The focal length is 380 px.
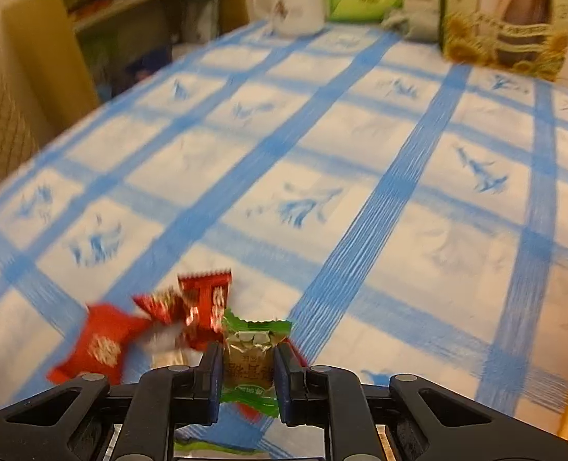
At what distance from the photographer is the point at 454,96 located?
0.401 meters

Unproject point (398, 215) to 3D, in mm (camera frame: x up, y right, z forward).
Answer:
(11, 85, 280)

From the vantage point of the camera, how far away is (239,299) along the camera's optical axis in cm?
24.1

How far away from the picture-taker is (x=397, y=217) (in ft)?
0.912

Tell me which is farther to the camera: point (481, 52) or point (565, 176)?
point (481, 52)

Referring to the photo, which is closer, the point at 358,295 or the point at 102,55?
the point at 358,295

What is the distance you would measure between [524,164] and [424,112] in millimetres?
118

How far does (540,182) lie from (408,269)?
0.175m

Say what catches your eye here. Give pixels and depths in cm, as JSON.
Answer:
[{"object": "small green-wrapped candy", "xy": [251, 351], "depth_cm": 12.8}]

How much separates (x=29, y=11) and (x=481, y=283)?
3.504 ft

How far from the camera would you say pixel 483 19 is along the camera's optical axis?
40.7 cm

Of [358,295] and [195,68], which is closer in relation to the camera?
[358,295]

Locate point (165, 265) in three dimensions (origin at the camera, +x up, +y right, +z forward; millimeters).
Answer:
(-24, -83, 264)

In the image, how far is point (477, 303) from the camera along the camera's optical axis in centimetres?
22.4

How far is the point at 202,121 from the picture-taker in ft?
1.299

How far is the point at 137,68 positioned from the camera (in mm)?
1116

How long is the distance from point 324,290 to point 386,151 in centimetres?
15.6

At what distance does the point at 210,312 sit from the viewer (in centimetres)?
21.9
